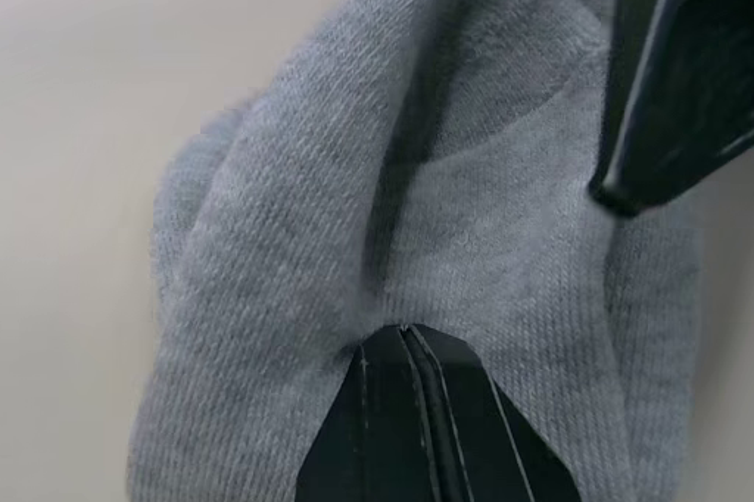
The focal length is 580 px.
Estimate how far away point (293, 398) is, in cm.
8.4
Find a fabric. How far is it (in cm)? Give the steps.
Position in the image: (402, 181)
Opposite edges: (155, 226), (697, 259)
Span in the image = sqrt((697 - 155)**2 + (259 - 226)**2) = 543 px
Real span ~ 9.5 cm
Depth = focal length * real span / span in the image = 580 * 9.5 / 543 = 10.1 cm
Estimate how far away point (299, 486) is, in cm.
6.3
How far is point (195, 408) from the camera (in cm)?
8.2
